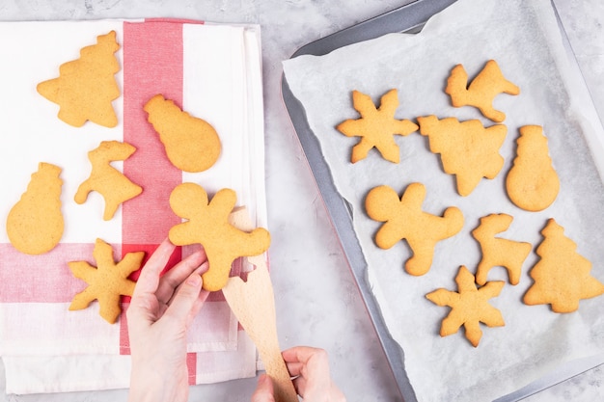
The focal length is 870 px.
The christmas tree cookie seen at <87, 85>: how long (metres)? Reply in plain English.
Estimated 0.11m.
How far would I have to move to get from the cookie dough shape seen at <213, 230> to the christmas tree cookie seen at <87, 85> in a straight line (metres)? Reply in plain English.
Best guess: 0.20m.
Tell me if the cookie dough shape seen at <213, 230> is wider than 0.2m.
no
